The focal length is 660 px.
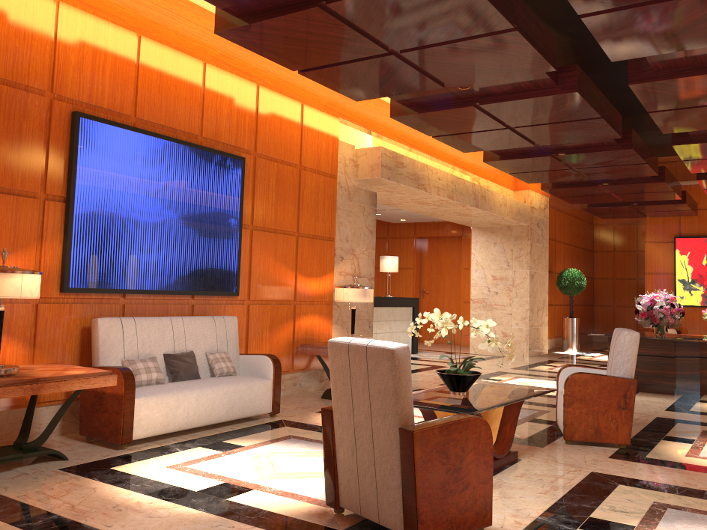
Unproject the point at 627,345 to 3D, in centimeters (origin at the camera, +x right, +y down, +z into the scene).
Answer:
(229, 67, 557)

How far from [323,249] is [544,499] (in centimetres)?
471

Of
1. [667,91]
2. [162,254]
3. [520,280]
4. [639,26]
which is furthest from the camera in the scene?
[520,280]

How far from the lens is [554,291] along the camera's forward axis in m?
16.5

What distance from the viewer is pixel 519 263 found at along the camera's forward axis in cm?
1399

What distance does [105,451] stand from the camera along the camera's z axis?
15.9 feet

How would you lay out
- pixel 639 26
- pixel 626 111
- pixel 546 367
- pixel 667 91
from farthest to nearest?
pixel 546 367
pixel 626 111
pixel 667 91
pixel 639 26

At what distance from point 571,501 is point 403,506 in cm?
140

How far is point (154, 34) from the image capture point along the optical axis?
601cm

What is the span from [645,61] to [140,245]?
5.00m

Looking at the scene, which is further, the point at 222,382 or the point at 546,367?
the point at 546,367

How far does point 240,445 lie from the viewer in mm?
5184

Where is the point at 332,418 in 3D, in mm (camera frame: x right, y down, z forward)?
(-111, 823, 3591)

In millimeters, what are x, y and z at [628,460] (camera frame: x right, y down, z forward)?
(2084, 1480, 5094)

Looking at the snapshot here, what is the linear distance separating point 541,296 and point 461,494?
11843mm

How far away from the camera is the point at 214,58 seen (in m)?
6.65

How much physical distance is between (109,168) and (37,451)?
2334 millimetres

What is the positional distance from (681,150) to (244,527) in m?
8.07

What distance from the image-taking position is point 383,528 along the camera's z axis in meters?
3.45

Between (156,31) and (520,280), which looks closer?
(156,31)

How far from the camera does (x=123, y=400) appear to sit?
4.87m

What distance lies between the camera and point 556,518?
3706mm
